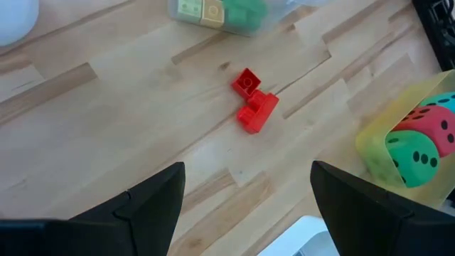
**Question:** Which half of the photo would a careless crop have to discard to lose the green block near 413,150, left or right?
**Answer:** right

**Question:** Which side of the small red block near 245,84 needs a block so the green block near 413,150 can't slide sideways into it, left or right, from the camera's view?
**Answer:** right

